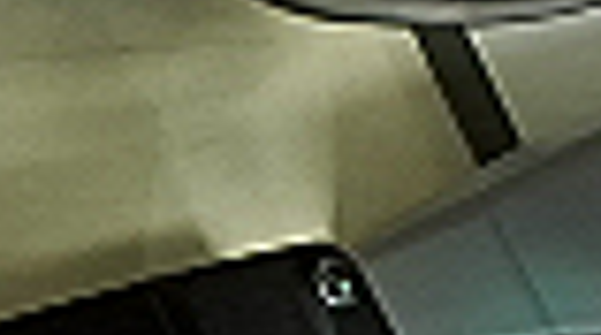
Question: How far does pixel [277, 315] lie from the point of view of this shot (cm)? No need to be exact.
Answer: approximately 71 centimetres

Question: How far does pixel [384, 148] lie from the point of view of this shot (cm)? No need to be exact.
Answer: approximately 136 centimetres

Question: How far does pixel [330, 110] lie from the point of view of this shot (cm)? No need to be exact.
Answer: approximately 132 centimetres

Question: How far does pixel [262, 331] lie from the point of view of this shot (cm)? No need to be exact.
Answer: approximately 68 centimetres

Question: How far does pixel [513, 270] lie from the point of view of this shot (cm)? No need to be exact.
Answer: approximately 91 centimetres

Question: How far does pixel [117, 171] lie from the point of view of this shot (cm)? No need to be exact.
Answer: approximately 99 centimetres

